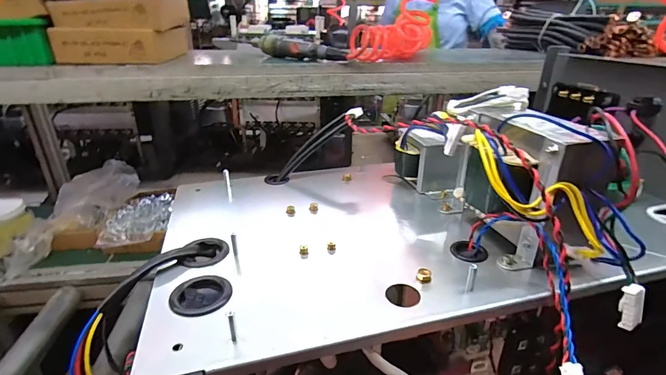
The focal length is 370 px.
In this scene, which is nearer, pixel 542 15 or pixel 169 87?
pixel 169 87

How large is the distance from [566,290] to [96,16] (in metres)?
0.742

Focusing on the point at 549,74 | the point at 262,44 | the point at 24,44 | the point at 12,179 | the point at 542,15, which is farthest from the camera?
the point at 12,179

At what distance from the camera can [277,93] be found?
66.6cm

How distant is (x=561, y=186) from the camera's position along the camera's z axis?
10.02 inches

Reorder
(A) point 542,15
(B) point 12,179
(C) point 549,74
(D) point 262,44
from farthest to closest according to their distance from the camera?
1. (B) point 12,179
2. (A) point 542,15
3. (D) point 262,44
4. (C) point 549,74

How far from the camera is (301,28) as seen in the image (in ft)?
3.738

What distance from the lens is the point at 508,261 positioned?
0.960 ft

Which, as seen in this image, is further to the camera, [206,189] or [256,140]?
[256,140]

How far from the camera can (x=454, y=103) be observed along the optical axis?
0.368 m

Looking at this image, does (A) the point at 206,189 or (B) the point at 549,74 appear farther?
(B) the point at 549,74

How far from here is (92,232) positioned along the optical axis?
827 millimetres

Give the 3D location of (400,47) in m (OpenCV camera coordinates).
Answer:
(0.125, -0.261, 0.686)

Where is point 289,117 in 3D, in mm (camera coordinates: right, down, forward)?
(-146, -234, 1234)

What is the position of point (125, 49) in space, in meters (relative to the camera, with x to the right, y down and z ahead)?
(-0.346, -0.231, 0.616)

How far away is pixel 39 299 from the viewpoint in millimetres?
750

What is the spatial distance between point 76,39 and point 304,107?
27.62 inches

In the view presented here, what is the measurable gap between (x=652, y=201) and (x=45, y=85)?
84.1cm

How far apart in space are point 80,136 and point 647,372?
4.720ft

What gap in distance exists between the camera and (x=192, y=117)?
121.2cm

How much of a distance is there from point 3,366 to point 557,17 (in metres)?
1.227

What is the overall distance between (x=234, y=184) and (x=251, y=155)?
0.883 m

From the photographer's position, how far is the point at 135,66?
62.7 cm
